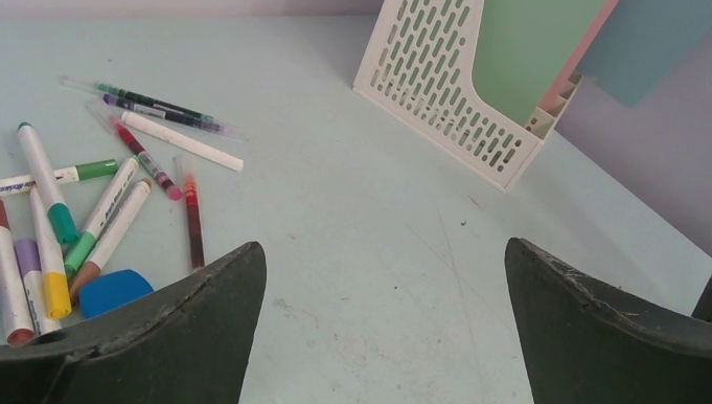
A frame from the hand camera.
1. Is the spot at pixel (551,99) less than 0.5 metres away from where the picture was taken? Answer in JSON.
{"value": false}
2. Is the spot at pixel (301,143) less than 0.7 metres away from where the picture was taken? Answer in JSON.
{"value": true}
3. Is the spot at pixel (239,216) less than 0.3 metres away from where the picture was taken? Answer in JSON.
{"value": false}
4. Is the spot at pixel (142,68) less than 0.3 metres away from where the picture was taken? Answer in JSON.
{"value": false}
